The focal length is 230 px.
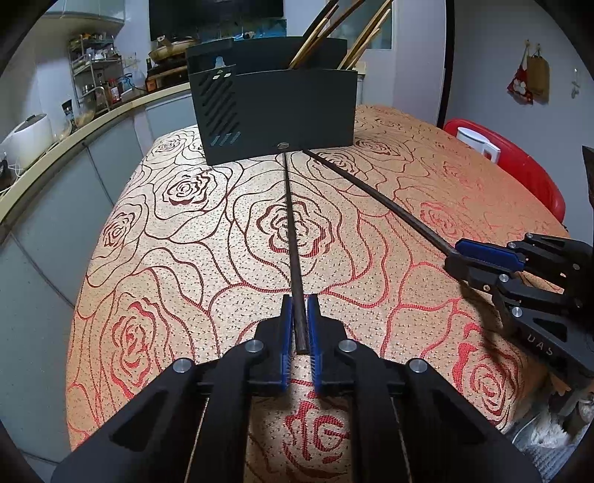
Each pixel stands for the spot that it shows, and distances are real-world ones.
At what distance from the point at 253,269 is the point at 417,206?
16.4 centimetres

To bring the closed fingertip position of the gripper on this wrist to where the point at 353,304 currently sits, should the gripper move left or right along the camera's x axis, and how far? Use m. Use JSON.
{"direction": "right", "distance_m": 0.034}

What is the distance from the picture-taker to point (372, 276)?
0.478ft

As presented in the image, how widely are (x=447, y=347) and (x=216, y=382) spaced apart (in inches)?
4.90

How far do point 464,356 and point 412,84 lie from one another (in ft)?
3.666

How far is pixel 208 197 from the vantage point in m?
0.219

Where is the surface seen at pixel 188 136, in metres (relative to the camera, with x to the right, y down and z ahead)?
(-0.227, -0.231, 0.400)

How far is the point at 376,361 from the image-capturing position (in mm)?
70

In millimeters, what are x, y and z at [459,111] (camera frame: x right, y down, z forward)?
(1618, -1336, 1535)

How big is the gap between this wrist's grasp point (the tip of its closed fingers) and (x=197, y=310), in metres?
0.062

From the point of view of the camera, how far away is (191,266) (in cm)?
15.6

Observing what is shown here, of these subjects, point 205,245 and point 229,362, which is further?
point 205,245

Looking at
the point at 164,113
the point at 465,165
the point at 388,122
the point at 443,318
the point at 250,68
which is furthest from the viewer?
the point at 164,113

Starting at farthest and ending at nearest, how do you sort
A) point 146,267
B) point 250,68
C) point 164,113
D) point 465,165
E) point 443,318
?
1. point 164,113
2. point 465,165
3. point 250,68
4. point 146,267
5. point 443,318

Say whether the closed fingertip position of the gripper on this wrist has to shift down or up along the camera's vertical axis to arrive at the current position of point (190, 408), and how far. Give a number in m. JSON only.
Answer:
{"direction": "down", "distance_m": 0.017}

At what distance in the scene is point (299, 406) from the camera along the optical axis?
0.092 meters

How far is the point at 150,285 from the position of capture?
14.3 cm

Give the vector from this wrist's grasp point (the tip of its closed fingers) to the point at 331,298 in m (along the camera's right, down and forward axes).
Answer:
(0.021, -0.003, 0.005)

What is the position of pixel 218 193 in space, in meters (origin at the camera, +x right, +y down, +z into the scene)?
(-0.080, -0.055, 0.223)

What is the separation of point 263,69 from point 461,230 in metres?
0.300

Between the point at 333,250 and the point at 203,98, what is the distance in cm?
22.6

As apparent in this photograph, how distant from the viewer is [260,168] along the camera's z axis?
258 mm

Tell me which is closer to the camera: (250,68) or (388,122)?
(250,68)

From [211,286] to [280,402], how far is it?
86mm

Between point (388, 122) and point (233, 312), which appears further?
point (388, 122)

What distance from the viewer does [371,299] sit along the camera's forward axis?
13.3 cm

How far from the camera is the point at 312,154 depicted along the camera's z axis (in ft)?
0.897
